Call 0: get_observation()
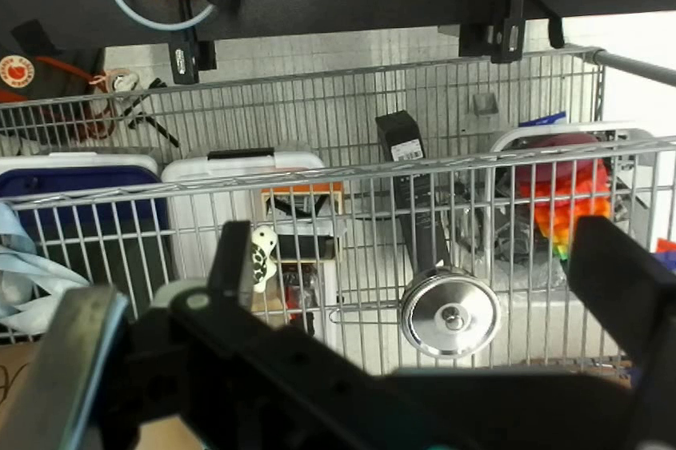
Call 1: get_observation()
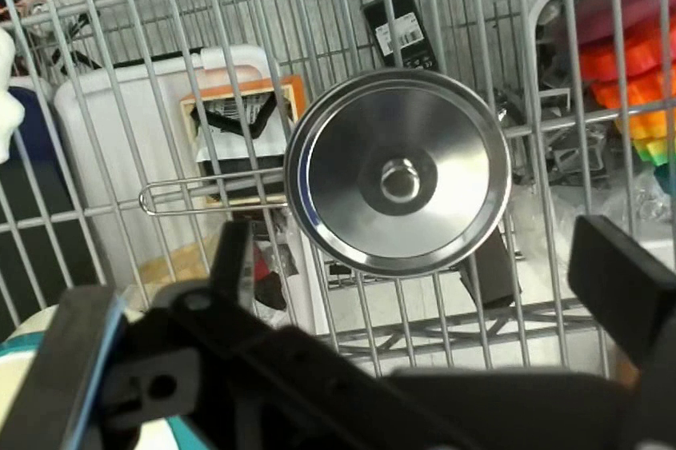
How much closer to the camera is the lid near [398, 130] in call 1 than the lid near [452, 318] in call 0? 33.6 cm
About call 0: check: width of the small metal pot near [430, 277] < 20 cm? yep
